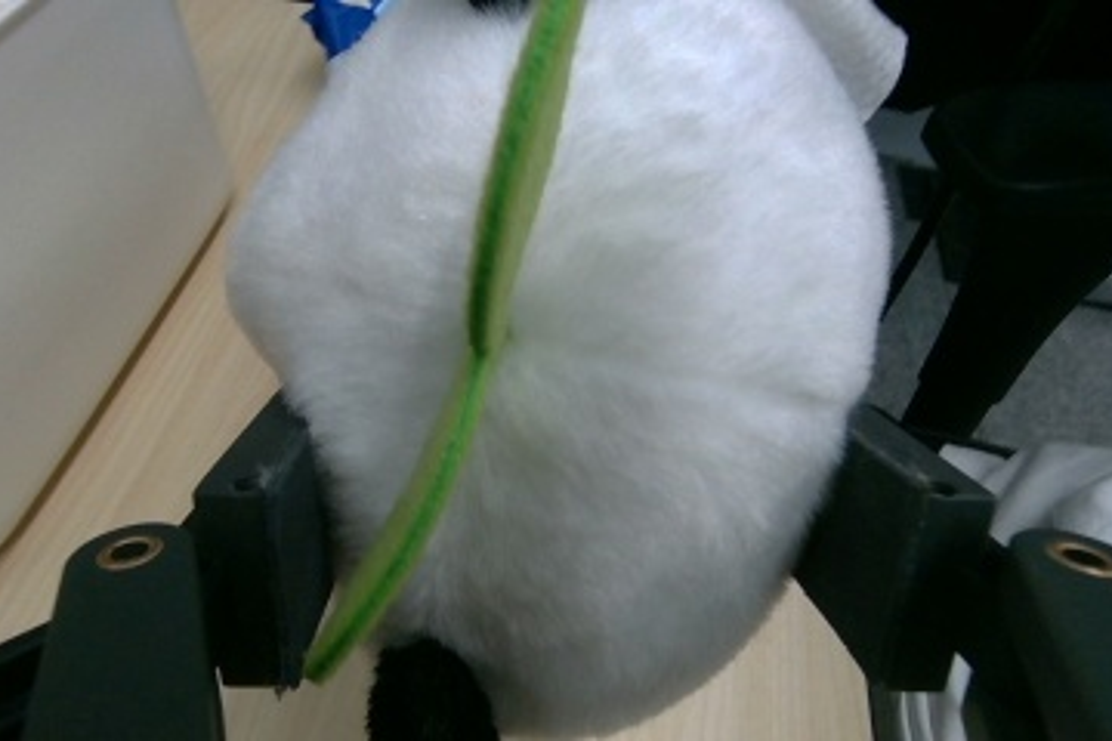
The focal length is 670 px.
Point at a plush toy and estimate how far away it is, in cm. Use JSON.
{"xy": [631, 446], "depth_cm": 7.3}
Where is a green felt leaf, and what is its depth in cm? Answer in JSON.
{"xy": [526, 118], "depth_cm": 6.3}
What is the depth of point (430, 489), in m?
0.075
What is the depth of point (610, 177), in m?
0.073
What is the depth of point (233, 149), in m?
0.393
